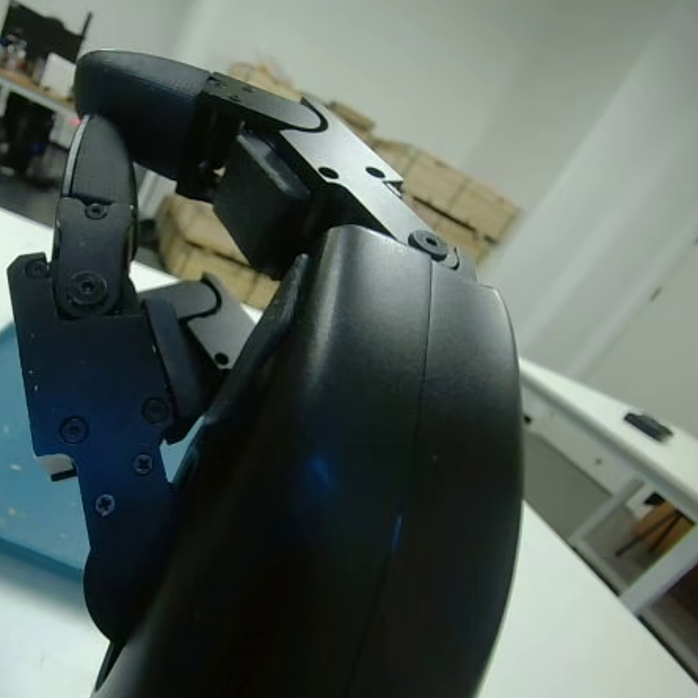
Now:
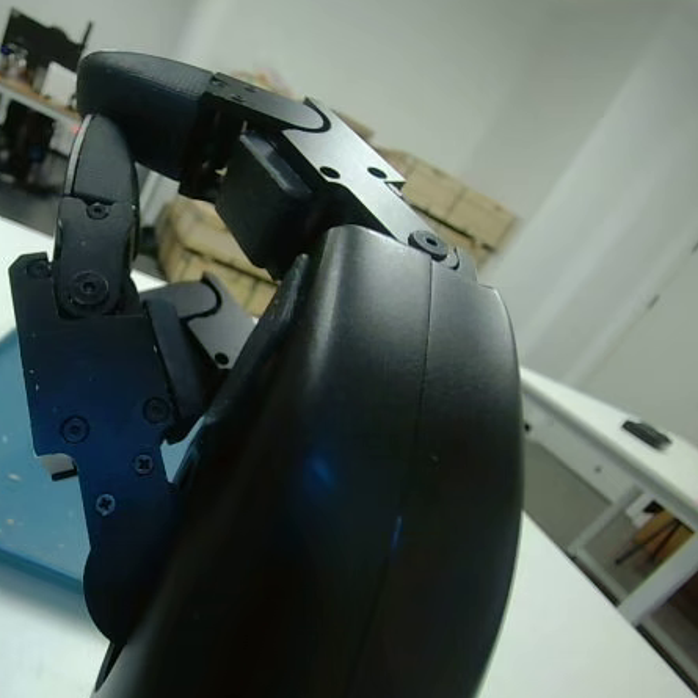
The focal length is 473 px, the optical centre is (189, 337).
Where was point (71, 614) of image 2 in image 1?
[74, 604]
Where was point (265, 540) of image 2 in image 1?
on the gripper
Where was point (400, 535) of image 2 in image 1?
on the gripper
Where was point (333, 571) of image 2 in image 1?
on the gripper
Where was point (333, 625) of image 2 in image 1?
on the gripper
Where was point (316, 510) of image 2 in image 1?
on the gripper
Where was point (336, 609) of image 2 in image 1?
on the gripper
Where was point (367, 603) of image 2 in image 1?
on the gripper
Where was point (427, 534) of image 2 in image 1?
on the gripper
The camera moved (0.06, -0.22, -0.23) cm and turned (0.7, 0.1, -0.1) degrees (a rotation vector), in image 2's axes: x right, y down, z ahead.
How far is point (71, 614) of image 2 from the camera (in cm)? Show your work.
Match in image 1: (74, 604)
Lens distortion: small
Corrected for the turn = (74, 604) rotated by (-0.7, -0.1, 0.1) degrees = (72, 612)
Parallax in y = 612 - 614 = -2 px, too small to triangulate
Estimated depth ≈ 18.8 cm
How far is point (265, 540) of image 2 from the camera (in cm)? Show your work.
Match in image 1: it moves with the camera, so can't triangulate
Estimated depth ≈ 5.7 cm
